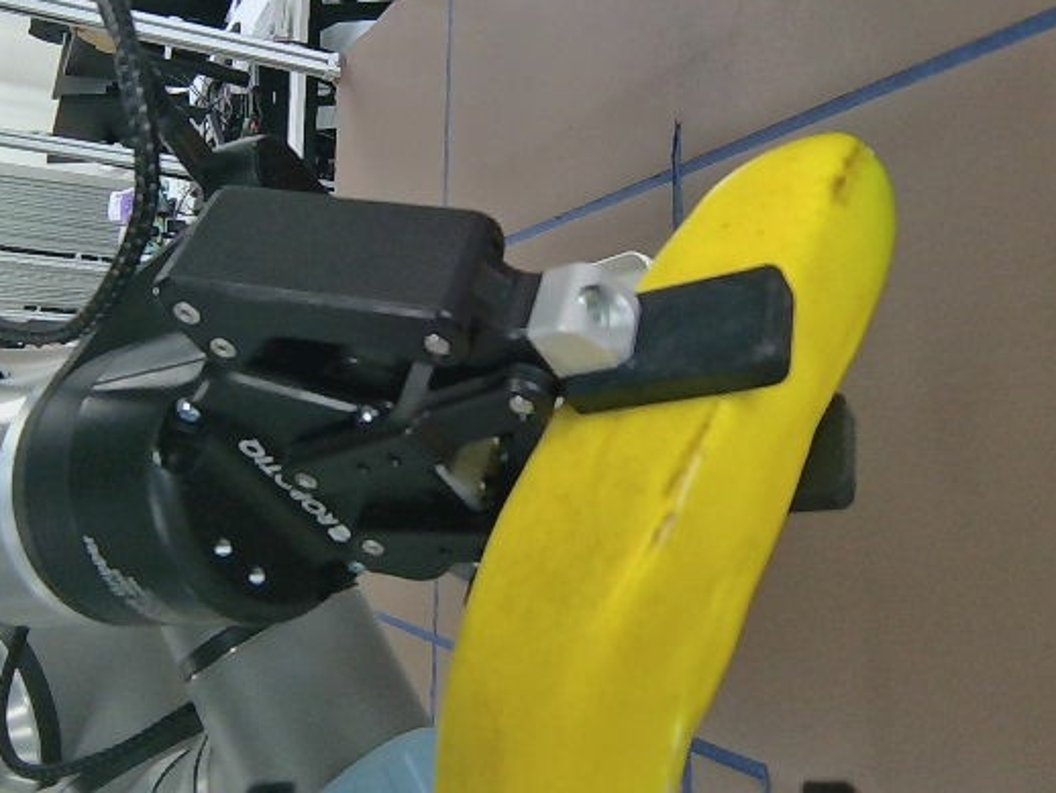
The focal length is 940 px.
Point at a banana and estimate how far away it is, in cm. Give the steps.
Location: (639, 529)
Edge pixels: (550, 425), (782, 521)
Apparent span = √((782 - 550)² + (521 - 425)²) = 251 px
Real span ≈ 4.4 cm
Distance from the camera = focal length · real span / apparent span = 940 · 4.4 / 251 = 16.5 cm
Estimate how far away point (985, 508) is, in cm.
46.1
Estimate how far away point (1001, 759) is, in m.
0.441
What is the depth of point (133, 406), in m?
0.236
